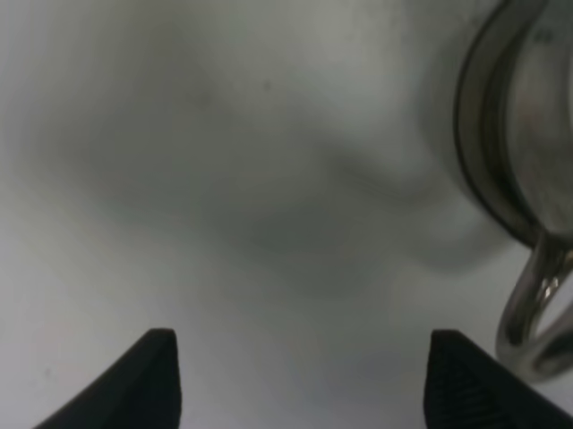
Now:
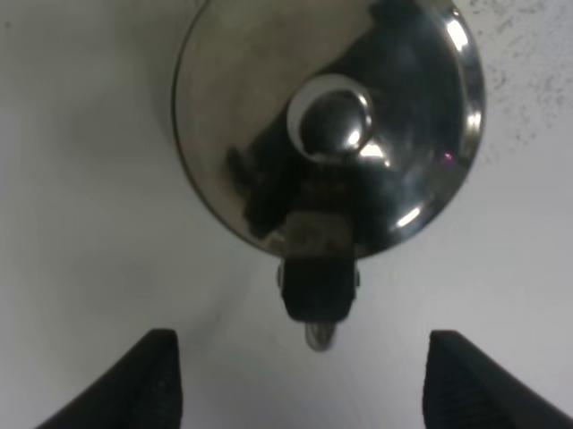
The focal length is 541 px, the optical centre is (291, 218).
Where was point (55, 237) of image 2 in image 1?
[320, 307]
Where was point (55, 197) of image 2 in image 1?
[317, 264]
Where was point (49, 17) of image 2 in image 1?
[300, 75]
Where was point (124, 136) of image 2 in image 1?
[386, 188]
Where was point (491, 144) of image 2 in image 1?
out of view
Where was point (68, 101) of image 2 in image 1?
[325, 159]
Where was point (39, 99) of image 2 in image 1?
[295, 162]
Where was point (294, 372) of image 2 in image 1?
out of view
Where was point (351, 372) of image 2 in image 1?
out of view
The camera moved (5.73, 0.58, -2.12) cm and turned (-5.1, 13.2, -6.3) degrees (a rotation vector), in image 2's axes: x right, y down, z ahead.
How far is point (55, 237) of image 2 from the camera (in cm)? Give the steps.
In image 1: (320, 307)
Lens distortion: small
Without the rotation = (320, 307) rotated by (5.1, -13.2, 6.3) degrees = (187, 255)
Parallax in x = 187 - 55 = 132 px
Pixels from centre = 187 - 291 = -104 px
Depth = (focal length * move right - pixels from centre * move ahead) / parallax = (541 * 5.73 - (-104) * (-2.12)) / 132 = (3099.93 - 220.48) / 132 = 2879.45 / 132 = 21.8 cm
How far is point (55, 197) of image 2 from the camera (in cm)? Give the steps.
In image 1: (317, 264)
Lens distortion: small
Without the rotation = (317, 264) rotated by (5.1, -13.2, 6.3) degrees = (189, 212)
Parallax in x = 189 - 55 = 134 px
Pixels from centre = 189 - 291 = -102 px
Depth = (focal length * move right - pixels from centre * move ahead) / parallax = (541 * 5.73 - (-102) * (-2.12)) / 134 = (3099.93 - 216.24) / 134 = 2883.69 / 134 = 21.5 cm
